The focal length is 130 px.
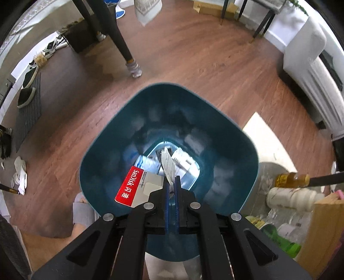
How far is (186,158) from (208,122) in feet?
0.74

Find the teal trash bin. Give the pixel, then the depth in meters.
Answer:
(103, 151), 0.197 meters

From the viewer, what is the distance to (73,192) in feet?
1.32

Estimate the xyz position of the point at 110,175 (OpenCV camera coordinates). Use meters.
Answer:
(-0.127, 0.064, 0.250)

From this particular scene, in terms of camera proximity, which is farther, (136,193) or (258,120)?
(258,120)

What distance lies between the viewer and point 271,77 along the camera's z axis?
0.58 m

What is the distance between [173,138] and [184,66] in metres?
0.37

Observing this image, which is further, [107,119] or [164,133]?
[107,119]

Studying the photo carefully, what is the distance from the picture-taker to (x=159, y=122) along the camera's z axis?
0.33 m

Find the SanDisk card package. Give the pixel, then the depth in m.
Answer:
(137, 186), 0.148 m

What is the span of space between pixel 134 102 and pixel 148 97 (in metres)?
0.03

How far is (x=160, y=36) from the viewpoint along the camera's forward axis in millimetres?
604

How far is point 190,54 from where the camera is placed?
570 mm

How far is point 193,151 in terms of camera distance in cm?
42.2

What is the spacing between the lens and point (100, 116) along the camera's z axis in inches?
18.68

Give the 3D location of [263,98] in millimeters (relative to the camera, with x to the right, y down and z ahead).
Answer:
(474, -240, 532)

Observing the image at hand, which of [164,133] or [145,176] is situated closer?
[145,176]

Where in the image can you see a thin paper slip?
(169, 167)

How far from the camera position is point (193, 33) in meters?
0.63

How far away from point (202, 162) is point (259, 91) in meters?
0.51
